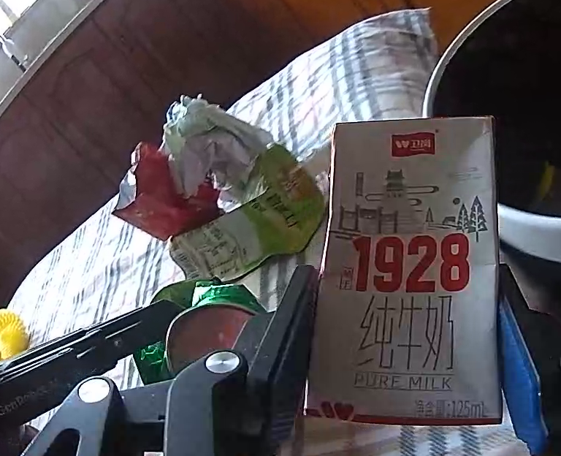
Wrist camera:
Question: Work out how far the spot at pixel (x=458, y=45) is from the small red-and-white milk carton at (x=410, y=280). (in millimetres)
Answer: 189 mm

